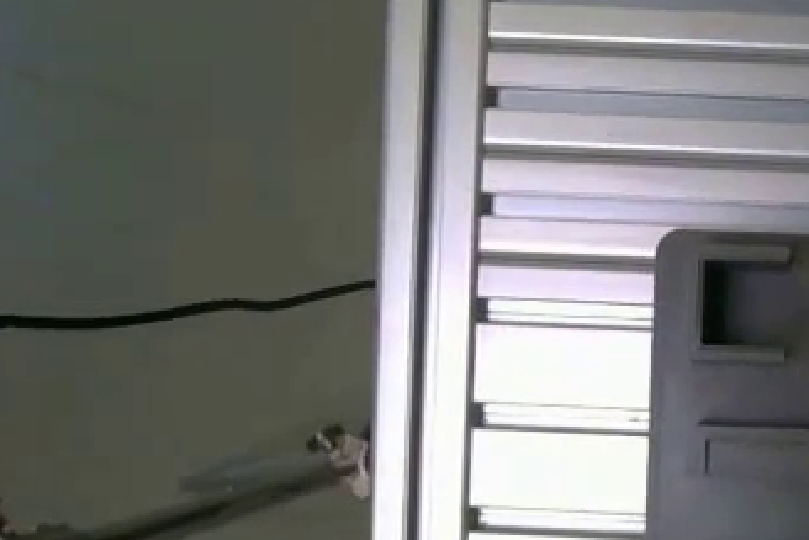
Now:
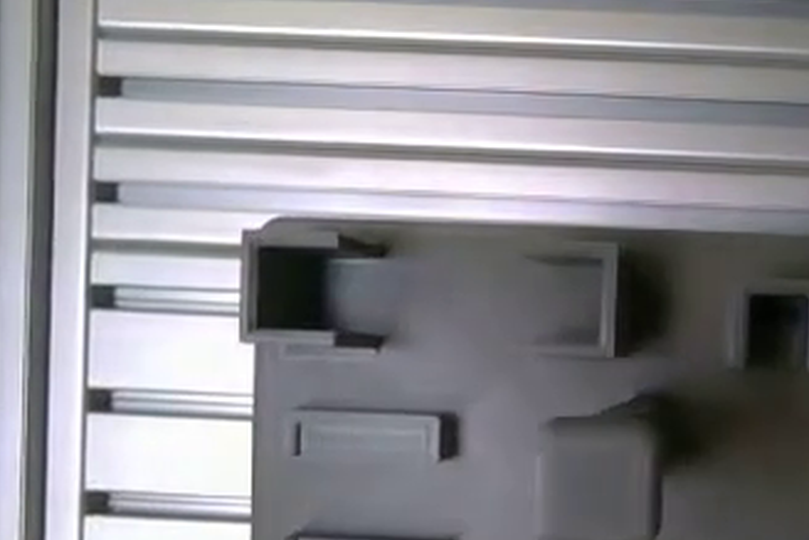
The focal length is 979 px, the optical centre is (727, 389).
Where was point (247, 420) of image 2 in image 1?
[639, 435]
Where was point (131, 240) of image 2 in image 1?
[515, 252]
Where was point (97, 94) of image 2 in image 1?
[485, 107]
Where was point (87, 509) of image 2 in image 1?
[468, 523]
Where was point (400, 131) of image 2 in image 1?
[797, 144]
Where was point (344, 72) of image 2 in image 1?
[740, 84]
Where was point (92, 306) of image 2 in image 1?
[476, 320]
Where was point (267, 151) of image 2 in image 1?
[660, 163]
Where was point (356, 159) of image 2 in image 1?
[751, 171]
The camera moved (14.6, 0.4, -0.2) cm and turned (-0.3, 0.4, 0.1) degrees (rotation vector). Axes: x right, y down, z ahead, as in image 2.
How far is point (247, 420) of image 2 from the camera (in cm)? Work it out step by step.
In image 1: (639, 435)
Lens distortion: small
Corrected for the turn = (639, 435) rotated by (0.3, -0.4, -0.1) degrees = (632, 430)
Parallax in x = 632 − 247 = 385 px
Pixels from centre = 632 − 727 = -95 px
Depth = (focal length × move right − pixels from centre × move ahead) / parallax = (979 × 14.6 − (-95) × (-0.2)) / 385 = (14293.4 − 19) / 385 = 14274.4 / 385 = 37.1 cm
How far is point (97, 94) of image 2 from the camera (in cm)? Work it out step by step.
In image 1: (485, 107)
Lens distortion: too large to triangulate
Depth ≈ 36.7 cm
